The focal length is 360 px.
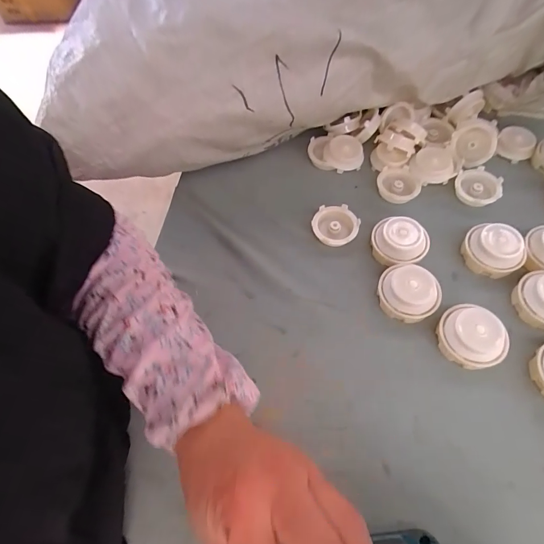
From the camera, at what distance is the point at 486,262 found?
0.402 m

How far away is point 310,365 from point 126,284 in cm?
19.5

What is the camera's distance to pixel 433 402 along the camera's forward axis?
34.9 cm

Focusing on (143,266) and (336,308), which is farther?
(336,308)

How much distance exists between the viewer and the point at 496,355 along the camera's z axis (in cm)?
34.2

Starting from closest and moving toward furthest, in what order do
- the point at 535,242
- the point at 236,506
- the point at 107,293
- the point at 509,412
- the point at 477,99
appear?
the point at 236,506, the point at 107,293, the point at 509,412, the point at 535,242, the point at 477,99

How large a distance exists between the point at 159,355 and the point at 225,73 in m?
0.285

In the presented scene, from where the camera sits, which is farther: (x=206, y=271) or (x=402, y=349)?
(x=206, y=271)

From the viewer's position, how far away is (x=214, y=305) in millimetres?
404

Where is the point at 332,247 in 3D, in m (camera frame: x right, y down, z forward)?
(0.073, -0.030, 0.436)

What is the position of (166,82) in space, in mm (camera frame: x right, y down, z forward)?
(-110, -197, 376)

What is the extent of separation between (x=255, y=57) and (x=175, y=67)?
83mm

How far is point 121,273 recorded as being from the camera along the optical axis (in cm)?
31.0

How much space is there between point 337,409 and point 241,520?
0.579 feet

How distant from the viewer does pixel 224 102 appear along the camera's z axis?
0.396 m

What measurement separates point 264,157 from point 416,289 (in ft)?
0.909

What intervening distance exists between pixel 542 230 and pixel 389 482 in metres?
0.320

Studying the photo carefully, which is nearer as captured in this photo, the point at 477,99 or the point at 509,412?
the point at 509,412

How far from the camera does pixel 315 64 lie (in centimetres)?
38.8

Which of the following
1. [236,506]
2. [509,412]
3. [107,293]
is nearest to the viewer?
[236,506]

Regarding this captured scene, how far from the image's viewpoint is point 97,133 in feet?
1.276

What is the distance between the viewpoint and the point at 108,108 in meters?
0.379

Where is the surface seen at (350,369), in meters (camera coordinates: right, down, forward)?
(0.079, 0.098, 0.366)
